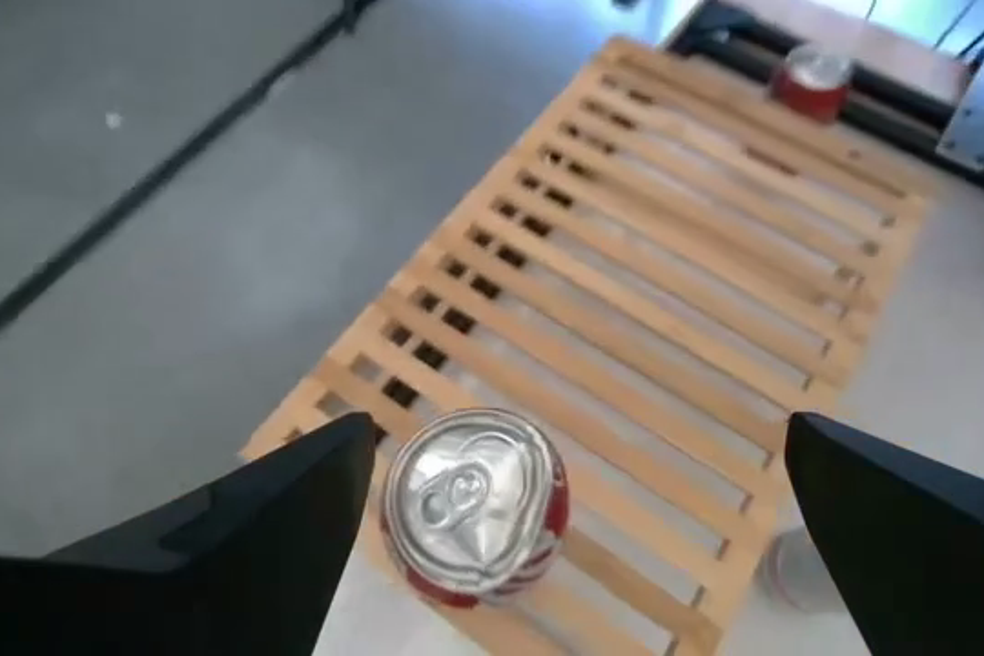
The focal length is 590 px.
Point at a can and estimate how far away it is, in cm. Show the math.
Location: (474, 494)
Opposite edges: (381, 508), (569, 508)
Span in pixels = 569 - 381 = 188 px
Physical span ≈ 5.9 cm
Depth = focal length · physical span / span in pixels = 590 · 5.9 / 188 = 18.5 cm
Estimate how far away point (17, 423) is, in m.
1.317
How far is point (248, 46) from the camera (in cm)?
182.2
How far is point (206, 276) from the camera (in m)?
1.487
